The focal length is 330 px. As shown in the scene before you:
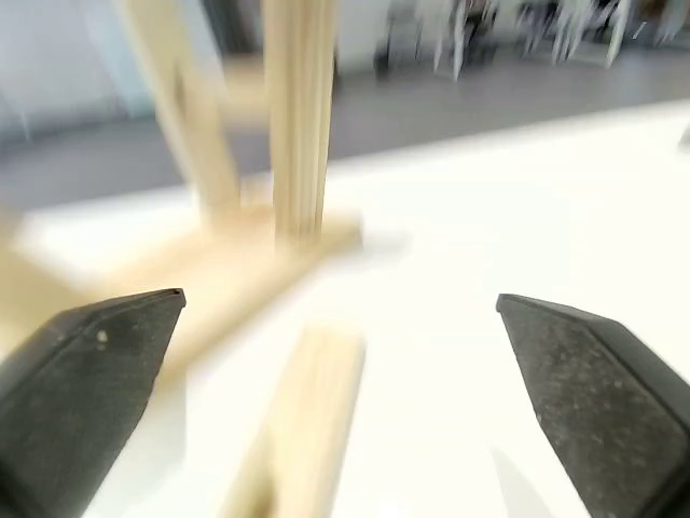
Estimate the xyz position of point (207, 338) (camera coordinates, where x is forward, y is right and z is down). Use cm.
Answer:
(21.2, -8.8, 3.9)

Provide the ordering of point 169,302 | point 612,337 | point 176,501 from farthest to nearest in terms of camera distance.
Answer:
point 176,501
point 169,302
point 612,337

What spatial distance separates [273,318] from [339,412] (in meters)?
0.084

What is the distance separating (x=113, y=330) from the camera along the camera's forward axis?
0.070 meters

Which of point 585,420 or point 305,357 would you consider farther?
point 305,357

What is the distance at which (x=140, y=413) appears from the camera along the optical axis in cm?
7.9

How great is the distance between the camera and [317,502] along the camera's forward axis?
13.5cm

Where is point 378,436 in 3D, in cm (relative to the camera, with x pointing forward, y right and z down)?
(15.3, 1.6, 7.4)

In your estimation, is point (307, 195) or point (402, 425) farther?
point (307, 195)

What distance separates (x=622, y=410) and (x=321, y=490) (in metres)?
0.121

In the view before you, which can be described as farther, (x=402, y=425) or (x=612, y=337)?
(x=402, y=425)

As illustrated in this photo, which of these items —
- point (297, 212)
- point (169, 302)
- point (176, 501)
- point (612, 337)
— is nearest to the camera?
point (612, 337)

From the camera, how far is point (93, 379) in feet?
0.208

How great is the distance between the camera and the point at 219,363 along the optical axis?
19.7cm

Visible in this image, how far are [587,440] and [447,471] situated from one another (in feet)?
0.294

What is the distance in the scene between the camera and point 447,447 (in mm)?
146

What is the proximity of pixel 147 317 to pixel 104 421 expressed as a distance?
0.025 meters

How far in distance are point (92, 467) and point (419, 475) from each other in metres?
0.120

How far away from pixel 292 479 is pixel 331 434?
0.082 feet

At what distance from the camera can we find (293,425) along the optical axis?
0.160m

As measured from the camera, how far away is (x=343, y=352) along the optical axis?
0.192m

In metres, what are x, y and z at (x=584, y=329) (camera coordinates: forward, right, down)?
(0.064, 0.047, 0.010)

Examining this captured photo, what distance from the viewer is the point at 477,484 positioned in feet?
0.437
